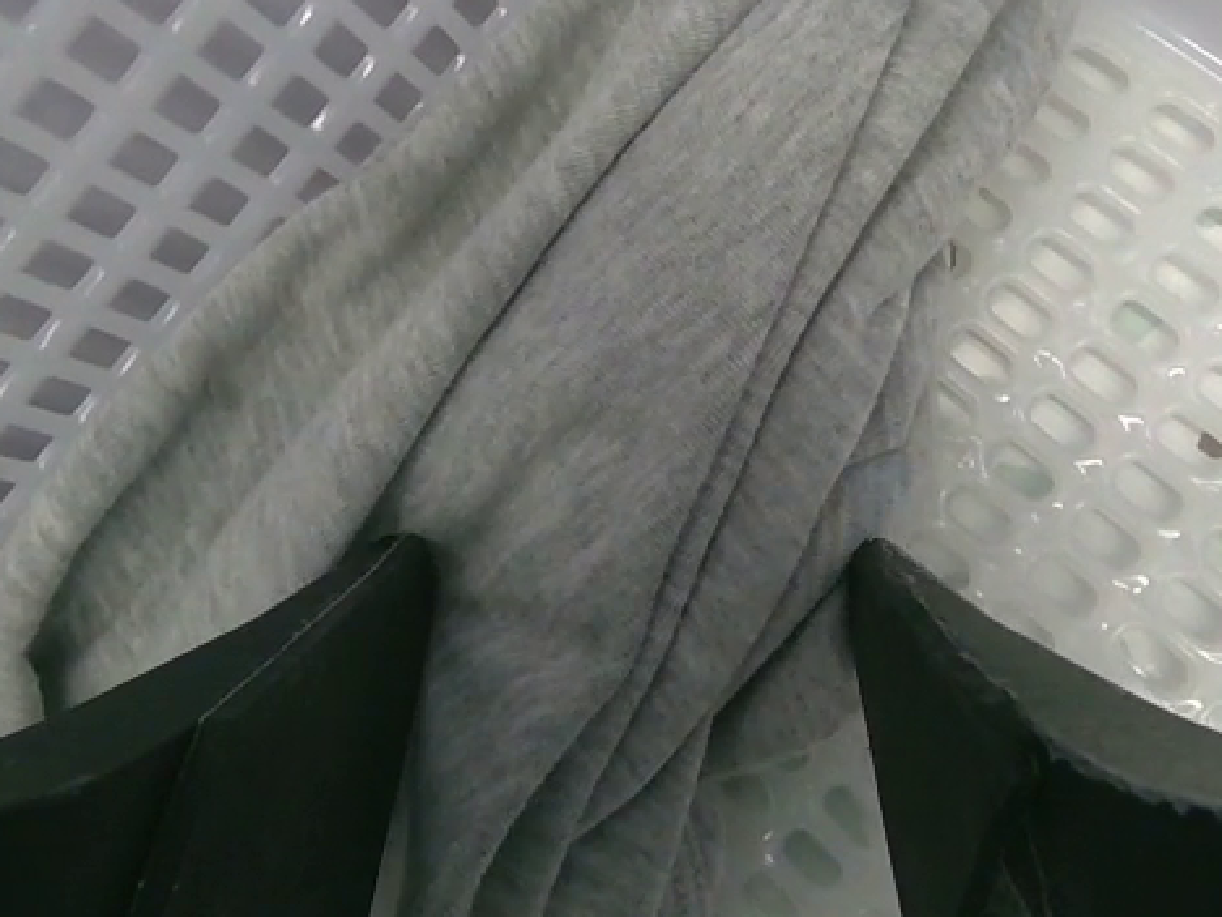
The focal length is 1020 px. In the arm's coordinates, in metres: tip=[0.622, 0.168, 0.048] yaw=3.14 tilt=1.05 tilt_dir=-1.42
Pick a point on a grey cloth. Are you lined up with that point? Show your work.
Grey cloth: at (604, 335)
Going straight down, the gripper lands at: (636, 558)
Offset right in the image ~ 0.002 m
Offset up in the image ~ 0.027 m
Image right, in the arm's axes = (cos(yaw), sin(yaw)) = (cos(3.14), sin(3.14)) = (-1.000, 0.002)
Image up, in the arm's axes = (-sin(yaw), cos(yaw)) = (-0.002, -1.000)
Move = offset right * image right + offset up * image up = 0.002 * (-1.000, 0.002) + 0.027 * (-0.002, -1.000) = (-0.002, -0.027) m
New position = tip + move = (0.622, 0.168) + (-0.002, -0.027) = (0.620, 0.141) m
Length of the move = sqrt((-0.002)**2 + (-0.027)**2) = 0.027 m
Lined up (within 0.02 m)? 0.027 >= 0.02, so no
